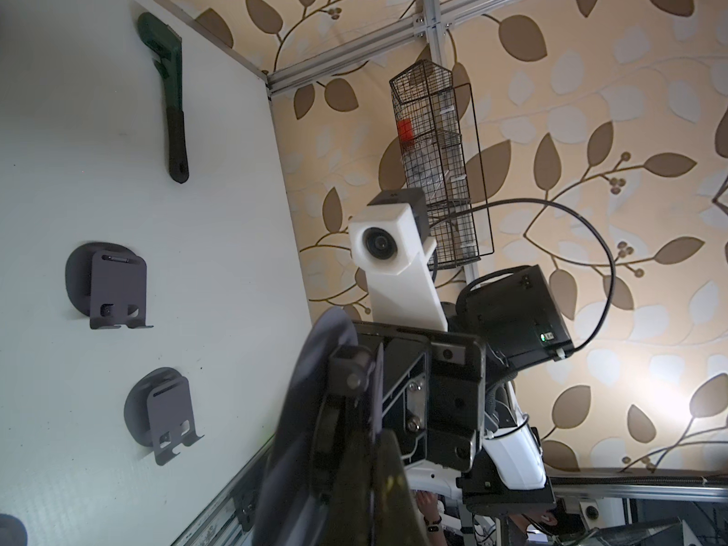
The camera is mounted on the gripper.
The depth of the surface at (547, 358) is 250 millimetres.
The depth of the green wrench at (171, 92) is 474 millimetres.
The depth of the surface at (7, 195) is 300 millimetres.
